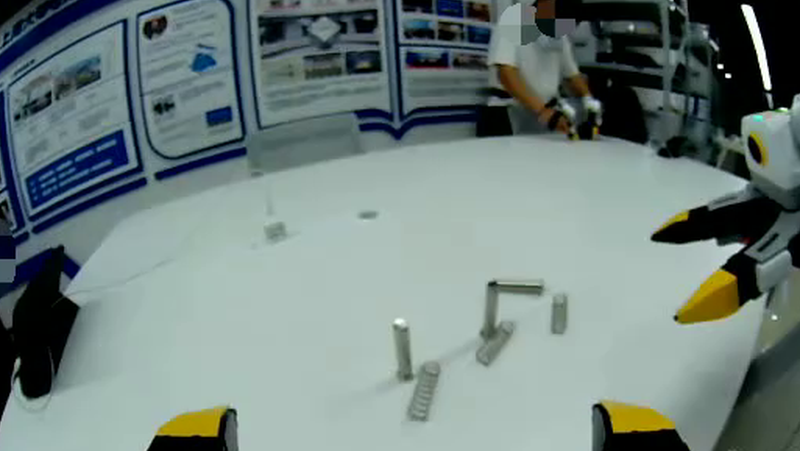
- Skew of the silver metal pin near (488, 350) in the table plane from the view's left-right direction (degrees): 50
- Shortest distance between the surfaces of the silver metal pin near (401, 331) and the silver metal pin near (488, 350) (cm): 6
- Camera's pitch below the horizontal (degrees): 23
